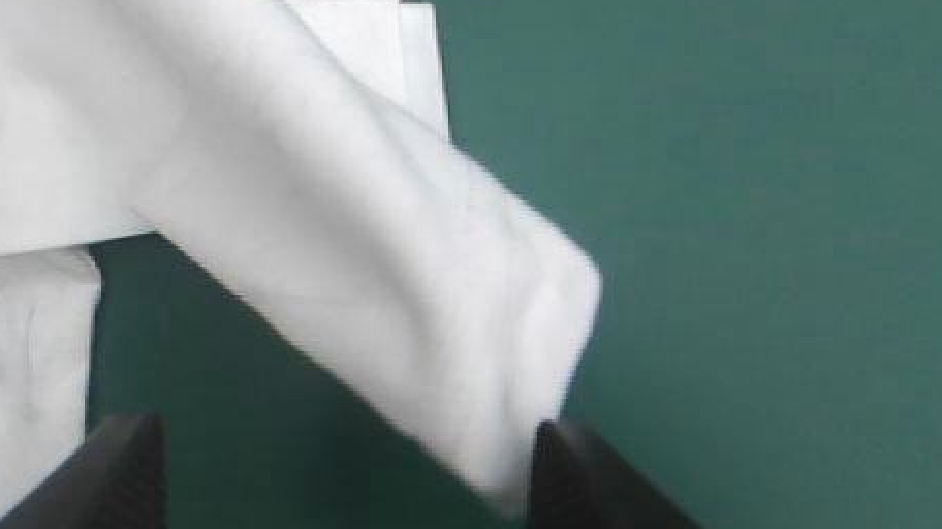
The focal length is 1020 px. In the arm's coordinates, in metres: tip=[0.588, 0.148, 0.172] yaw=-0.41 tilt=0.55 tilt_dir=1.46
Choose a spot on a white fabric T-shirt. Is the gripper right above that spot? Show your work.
White fabric T-shirt: pixel (91, 83)
Spot straight below the gripper: (410, 451)
Offset right in the picture ≈ -0.056 m
Offset up in the picture ≈ 0.066 m
Picture right, in the arm's axes = (cos(yaw), sin(yaw)) = (cos(-0.41), sin(-0.41)) = (0.917, -0.399)
Picture up, in the arm's axes = (-sin(yaw), cos(yaw)) = (0.399, 0.917)
Move = offset right × picture right + offset up × picture up = -0.056 × (0.917, -0.399) + 0.066 × (0.399, 0.917) = (-0.025, 0.083) m
Goal = tip + move = (0.588, 0.148) + (-0.025, 0.083) = (0.563, 0.231) m
Length of the move = √((-0.025)² + 0.083²) = 0.087 m
Lined up (within 0.02 m)? 0.087 ≥ 0.02, so no
